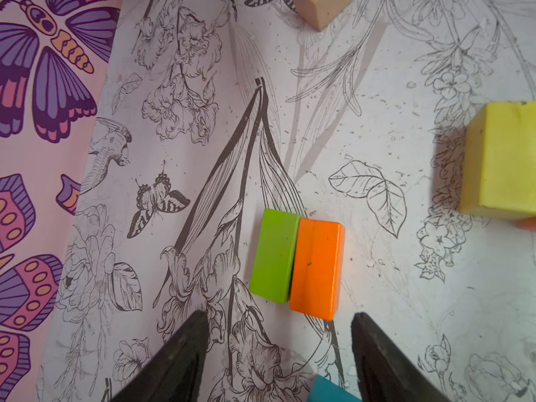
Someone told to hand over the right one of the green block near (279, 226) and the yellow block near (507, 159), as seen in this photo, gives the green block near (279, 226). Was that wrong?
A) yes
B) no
A)
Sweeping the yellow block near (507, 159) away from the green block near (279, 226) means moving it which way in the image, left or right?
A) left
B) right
B)
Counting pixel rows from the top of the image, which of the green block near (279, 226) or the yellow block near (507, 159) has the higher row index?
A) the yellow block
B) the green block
B)
